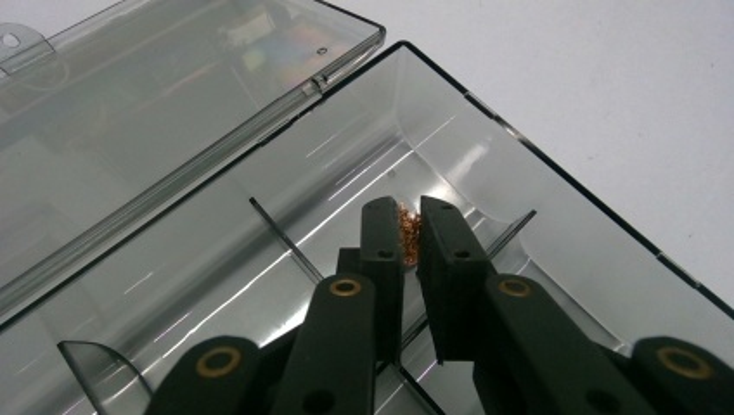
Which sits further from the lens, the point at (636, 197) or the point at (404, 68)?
point at (636, 197)
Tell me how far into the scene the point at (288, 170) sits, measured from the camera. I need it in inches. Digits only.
4.7
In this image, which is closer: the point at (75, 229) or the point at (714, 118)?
point at (75, 229)
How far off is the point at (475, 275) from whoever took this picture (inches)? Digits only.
2.9
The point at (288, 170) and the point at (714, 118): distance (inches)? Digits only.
6.9
